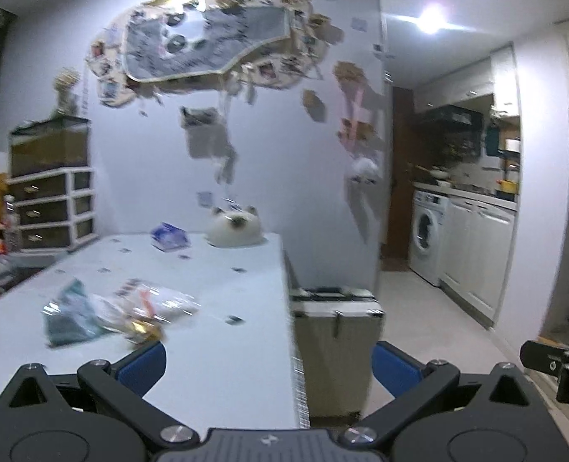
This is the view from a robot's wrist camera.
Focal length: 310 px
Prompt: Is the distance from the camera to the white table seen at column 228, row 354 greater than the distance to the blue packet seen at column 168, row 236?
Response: No.

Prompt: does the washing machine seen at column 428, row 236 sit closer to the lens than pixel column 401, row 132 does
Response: Yes.

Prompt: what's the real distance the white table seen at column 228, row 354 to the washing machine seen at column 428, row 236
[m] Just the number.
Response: 2.71

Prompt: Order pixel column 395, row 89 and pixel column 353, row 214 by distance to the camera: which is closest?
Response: pixel column 353, row 214

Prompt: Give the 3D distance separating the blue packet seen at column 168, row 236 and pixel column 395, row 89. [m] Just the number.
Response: 3.10

